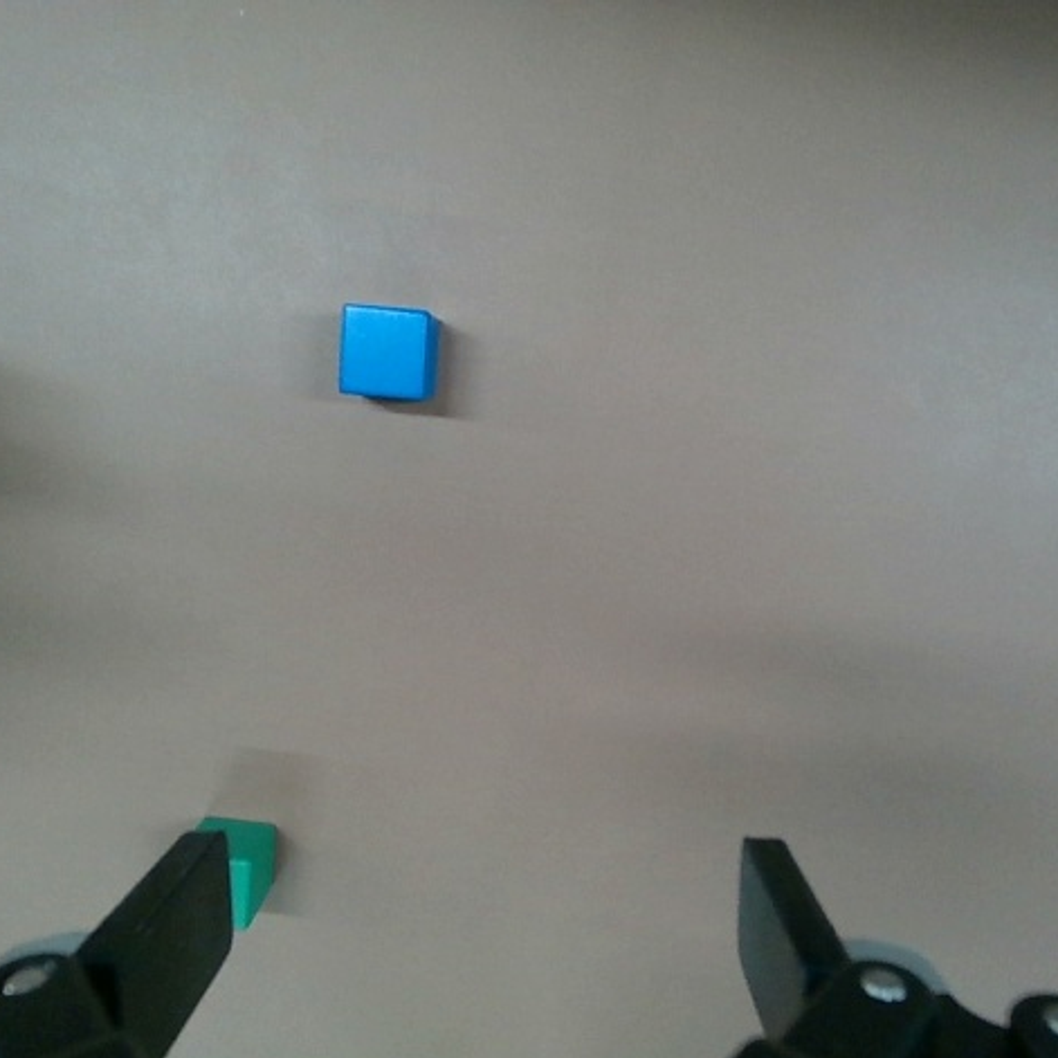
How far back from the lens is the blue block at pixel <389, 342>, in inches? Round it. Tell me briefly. The blue block at pixel <389, 342> is at a depth of 19 in.
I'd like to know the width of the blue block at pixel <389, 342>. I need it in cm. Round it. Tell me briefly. Edge to edge, the blue block at pixel <389, 342> spans 5 cm.
